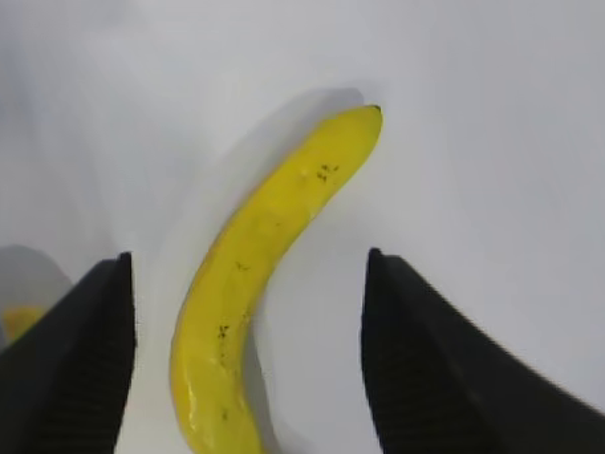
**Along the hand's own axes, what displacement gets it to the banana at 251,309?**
right 0.5 cm / down 12.6 cm / forward 16.3 cm

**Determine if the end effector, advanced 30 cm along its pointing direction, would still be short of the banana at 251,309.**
no

